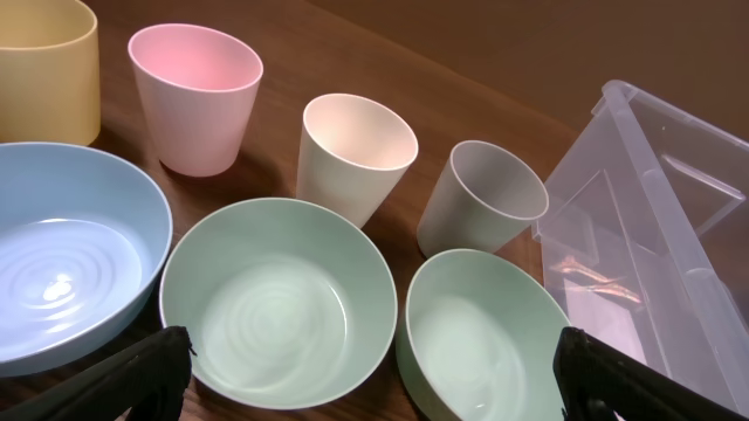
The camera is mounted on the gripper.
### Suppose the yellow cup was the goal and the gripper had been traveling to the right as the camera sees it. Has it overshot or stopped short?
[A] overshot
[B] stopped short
A

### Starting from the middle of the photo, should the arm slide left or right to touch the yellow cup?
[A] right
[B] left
B

